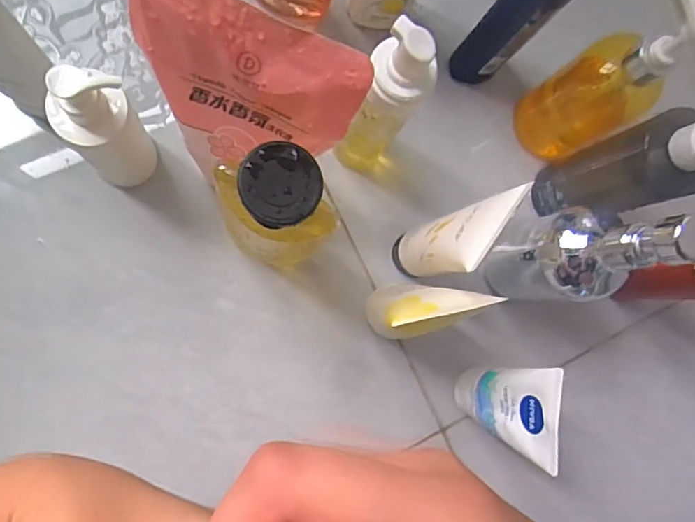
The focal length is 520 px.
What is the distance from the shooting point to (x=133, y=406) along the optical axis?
0.427m

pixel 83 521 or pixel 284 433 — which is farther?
pixel 284 433

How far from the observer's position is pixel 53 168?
1.479 feet

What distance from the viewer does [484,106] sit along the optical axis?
0.527m

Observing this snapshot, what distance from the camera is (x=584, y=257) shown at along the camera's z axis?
38.1 centimetres

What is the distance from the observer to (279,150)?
27.0 cm

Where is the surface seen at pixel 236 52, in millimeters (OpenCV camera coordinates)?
(-62, -115, 297)

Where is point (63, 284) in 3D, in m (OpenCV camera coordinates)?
(-0.249, 0.021, 0.441)

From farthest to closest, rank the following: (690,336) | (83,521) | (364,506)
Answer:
(690,336) → (83,521) → (364,506)

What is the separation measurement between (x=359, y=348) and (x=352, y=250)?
92 mm

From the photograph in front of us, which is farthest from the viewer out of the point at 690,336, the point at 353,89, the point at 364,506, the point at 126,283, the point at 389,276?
the point at 690,336

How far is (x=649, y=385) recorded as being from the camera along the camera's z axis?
0.530m

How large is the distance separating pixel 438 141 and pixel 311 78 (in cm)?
24.9

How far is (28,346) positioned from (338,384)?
10.78 inches

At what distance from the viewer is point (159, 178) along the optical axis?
460 millimetres

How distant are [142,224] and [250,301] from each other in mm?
117

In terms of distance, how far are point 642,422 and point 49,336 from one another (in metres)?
0.567

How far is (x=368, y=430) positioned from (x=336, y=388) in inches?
1.93

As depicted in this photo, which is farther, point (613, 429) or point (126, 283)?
point (613, 429)

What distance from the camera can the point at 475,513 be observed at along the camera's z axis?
0.121 m

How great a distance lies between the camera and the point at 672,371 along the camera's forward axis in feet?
1.759

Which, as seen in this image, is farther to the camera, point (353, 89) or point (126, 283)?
point (126, 283)

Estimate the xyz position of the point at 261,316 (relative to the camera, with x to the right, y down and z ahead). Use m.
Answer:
(-0.079, 0.052, 0.467)
